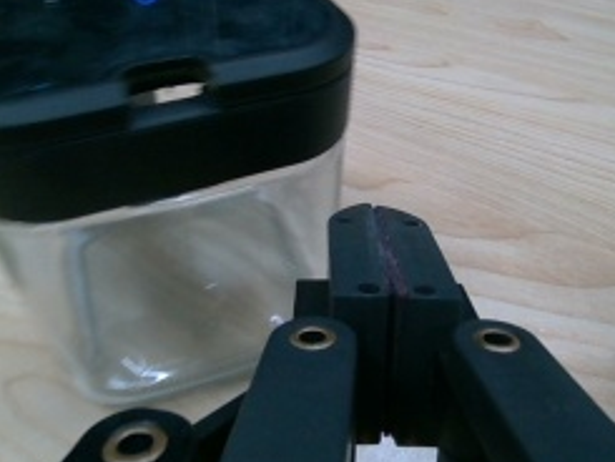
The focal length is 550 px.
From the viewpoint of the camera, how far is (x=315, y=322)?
0.250 feet

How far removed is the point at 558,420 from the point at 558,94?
0.227 meters

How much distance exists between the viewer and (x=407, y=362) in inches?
3.12

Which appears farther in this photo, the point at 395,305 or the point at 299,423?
the point at 395,305

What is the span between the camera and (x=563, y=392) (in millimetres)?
61

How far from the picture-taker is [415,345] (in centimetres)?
7.9

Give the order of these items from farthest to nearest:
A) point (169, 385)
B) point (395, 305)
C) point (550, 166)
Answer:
point (550, 166)
point (169, 385)
point (395, 305)

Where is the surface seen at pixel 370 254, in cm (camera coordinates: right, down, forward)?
(1.1, 0.4, 9.1)

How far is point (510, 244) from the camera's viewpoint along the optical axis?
17.9 cm

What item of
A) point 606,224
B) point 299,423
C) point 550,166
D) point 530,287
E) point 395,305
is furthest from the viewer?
point 550,166

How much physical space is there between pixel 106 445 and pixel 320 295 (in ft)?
0.135

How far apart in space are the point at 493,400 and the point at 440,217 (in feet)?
0.437

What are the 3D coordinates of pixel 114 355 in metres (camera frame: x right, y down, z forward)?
(-0.052, 0.034, 0.150)

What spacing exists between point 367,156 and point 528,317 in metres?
0.088

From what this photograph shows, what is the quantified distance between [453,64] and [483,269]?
136mm

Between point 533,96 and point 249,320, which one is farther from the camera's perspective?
point 533,96

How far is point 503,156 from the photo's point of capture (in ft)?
0.701

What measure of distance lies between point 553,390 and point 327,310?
3.6 centimetres

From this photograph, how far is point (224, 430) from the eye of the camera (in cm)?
6.6

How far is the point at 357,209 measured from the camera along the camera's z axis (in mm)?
116

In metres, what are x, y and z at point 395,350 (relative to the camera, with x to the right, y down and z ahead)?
(0.013, 0.017, 0.080)

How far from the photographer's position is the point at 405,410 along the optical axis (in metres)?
0.081
